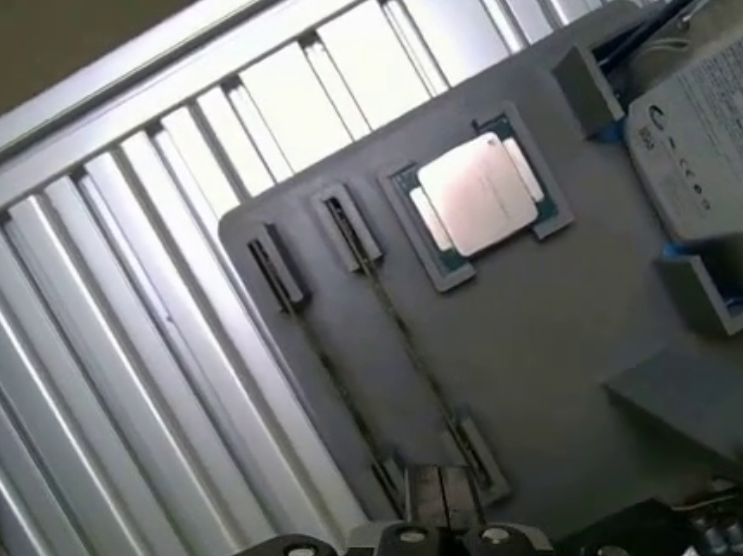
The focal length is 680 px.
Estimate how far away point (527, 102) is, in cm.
29.3
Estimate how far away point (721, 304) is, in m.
0.26
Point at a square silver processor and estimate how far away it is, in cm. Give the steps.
Pixel: (477, 197)
Endpoints: (425, 222), (527, 168)
Size in pixels = sqrt((527 - 425)**2 + (222 - 168)**2) = 115 px
Real size ~ 4.8 cm
Distance = focal length * real size / size in pixels = 680 * 4.8 / 115 = 28.4 cm
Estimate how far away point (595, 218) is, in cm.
29.5
